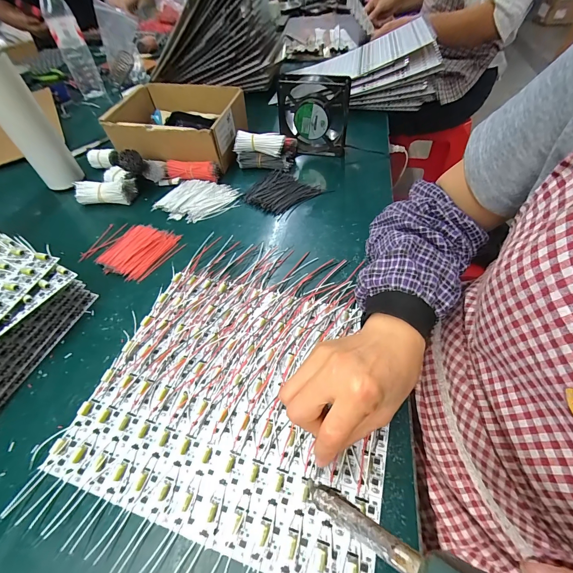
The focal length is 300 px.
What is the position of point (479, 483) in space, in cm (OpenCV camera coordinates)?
(17.7, 18.0, 27.1)

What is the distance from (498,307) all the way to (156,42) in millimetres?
1613

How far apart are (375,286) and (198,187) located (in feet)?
1.187

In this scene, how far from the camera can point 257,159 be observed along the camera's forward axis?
53.9 cm

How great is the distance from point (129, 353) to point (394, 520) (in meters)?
0.299

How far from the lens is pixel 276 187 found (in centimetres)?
49.1

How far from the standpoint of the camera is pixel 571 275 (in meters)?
0.170

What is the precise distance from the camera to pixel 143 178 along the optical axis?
1.719 ft

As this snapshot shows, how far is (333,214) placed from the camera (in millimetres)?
460

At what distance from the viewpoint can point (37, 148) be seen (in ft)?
1.643

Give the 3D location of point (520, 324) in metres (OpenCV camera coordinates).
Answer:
(0.162, 0.026, 0.205)

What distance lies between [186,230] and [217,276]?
0.122 metres

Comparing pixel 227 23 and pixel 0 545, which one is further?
pixel 227 23

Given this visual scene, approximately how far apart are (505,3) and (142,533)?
112.7 cm

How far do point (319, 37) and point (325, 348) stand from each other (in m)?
1.265

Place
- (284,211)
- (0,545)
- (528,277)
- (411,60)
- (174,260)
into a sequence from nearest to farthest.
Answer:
(528,277) < (0,545) < (174,260) < (284,211) < (411,60)

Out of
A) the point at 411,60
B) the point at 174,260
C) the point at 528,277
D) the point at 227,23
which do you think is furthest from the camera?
the point at 227,23

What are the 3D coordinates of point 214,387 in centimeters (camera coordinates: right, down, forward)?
(-7.2, 10.2, 29.9)

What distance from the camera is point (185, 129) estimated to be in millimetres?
499

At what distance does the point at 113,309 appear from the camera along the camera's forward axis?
379 mm

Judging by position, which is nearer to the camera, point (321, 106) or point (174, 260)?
point (174, 260)

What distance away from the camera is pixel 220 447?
268 millimetres

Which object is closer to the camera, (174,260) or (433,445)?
(433,445)
